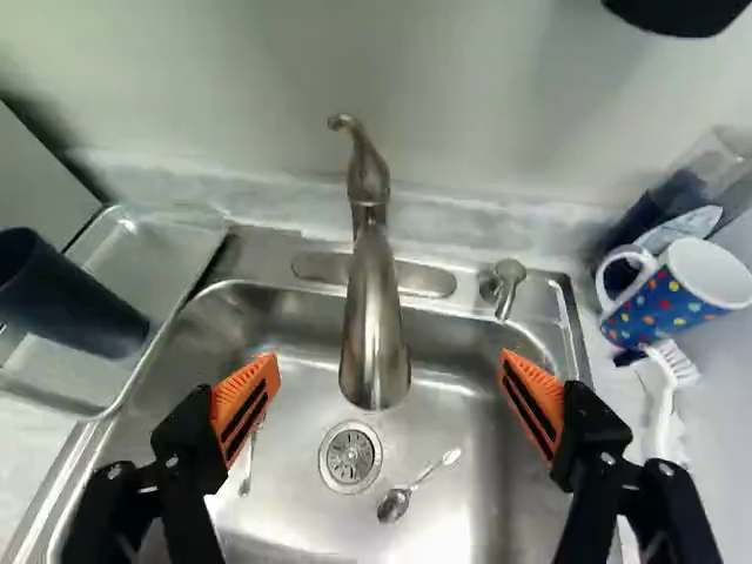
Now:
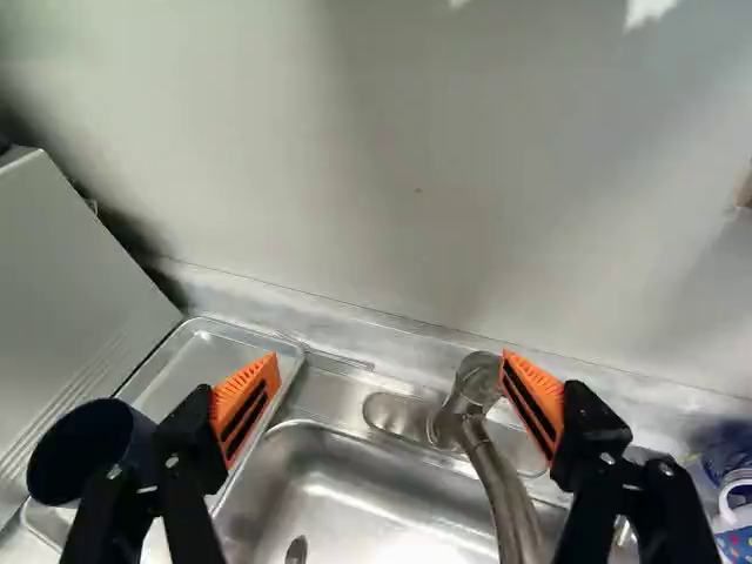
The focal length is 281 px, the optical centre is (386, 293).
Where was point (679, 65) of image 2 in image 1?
out of view
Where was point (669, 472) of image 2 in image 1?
on the gripper
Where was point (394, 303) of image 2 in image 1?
[301, 154]
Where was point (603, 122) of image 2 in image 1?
out of view
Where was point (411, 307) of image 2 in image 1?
[318, 155]
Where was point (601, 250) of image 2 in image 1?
[457, 32]
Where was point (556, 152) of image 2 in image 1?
out of view
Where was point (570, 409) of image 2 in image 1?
on the gripper
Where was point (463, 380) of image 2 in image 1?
[345, 181]
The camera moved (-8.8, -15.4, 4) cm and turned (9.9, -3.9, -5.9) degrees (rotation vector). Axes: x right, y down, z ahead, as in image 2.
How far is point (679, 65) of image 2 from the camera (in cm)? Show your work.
In image 1: out of view, so can't triangulate
Depth by eye ≈ 15.8 cm
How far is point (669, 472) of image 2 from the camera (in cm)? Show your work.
In image 1: it moves with the camera, so can't triangulate
Depth by eye ≈ 9.6 cm
